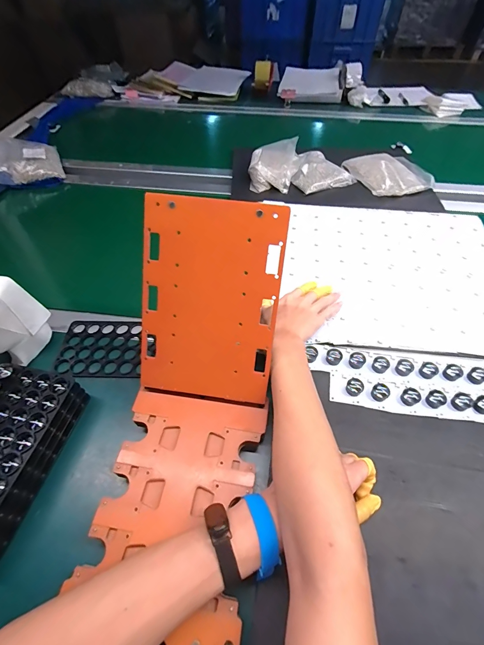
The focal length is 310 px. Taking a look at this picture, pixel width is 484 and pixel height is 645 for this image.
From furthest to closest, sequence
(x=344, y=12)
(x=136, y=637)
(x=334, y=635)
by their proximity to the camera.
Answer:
(x=344, y=12), (x=136, y=637), (x=334, y=635)

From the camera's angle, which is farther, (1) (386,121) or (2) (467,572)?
(1) (386,121)

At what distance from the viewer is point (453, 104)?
1038 millimetres

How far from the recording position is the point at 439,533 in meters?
0.340

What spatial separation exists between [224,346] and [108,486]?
0.218m

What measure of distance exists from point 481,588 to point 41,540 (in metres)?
0.463

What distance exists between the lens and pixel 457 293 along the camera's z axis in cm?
54.6

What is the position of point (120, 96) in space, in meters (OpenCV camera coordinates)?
(-0.443, -0.824, 1.135)

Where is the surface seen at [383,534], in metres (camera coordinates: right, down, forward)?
(0.155, 0.233, 0.343)

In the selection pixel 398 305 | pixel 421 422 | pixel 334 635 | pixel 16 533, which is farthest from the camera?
pixel 398 305

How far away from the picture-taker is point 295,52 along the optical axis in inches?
73.42

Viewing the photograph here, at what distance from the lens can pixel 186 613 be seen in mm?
255

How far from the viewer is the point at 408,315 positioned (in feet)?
1.699

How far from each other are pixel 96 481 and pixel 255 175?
2.241 feet

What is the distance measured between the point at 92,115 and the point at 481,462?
1404mm

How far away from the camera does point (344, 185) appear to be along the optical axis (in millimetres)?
760

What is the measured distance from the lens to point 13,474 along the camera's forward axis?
0.333m

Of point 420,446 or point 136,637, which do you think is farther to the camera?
point 420,446

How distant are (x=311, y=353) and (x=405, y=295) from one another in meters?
0.222

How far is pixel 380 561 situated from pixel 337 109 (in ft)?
4.233

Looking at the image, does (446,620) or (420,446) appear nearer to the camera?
(446,620)

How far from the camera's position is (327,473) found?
275mm

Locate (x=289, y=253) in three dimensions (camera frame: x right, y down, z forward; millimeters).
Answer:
(92, -133, 598)
